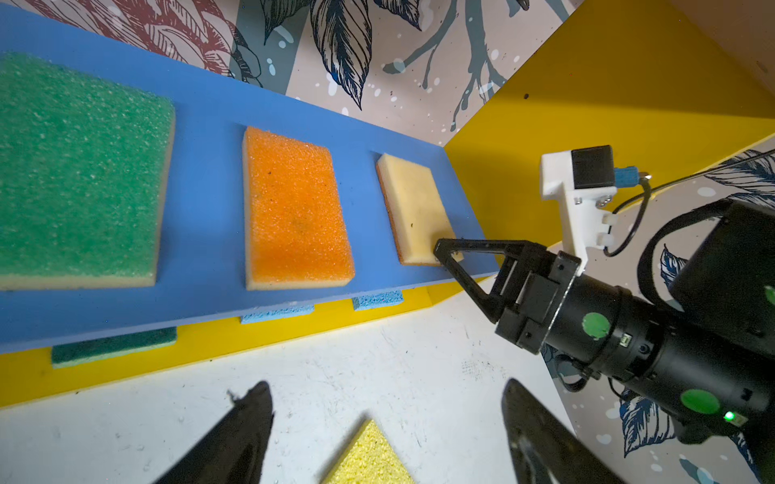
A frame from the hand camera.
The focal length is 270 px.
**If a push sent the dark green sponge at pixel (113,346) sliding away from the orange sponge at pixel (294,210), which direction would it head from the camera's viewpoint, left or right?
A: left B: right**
A

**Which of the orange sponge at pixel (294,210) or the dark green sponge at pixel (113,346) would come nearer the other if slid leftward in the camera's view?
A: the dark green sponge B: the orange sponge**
B

